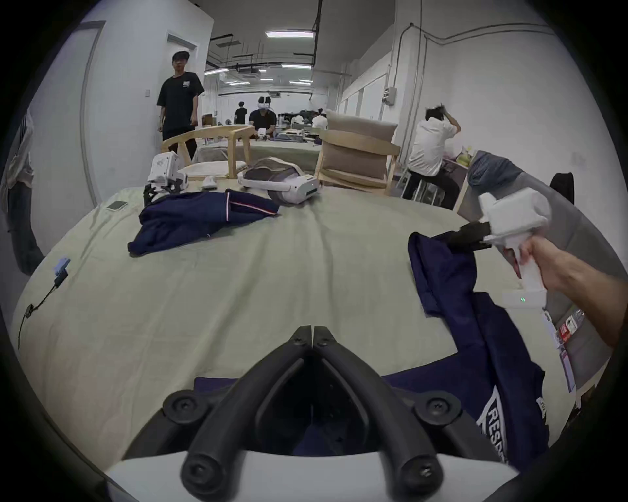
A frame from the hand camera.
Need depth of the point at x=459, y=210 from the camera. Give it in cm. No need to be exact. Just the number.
82
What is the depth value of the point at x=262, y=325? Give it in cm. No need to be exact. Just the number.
24
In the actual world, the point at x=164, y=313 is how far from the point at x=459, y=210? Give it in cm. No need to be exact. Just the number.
125
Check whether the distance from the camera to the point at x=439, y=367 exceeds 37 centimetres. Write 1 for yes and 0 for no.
0
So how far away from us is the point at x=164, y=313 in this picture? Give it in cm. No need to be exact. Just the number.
21
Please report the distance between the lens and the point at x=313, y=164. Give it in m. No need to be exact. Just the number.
1.66
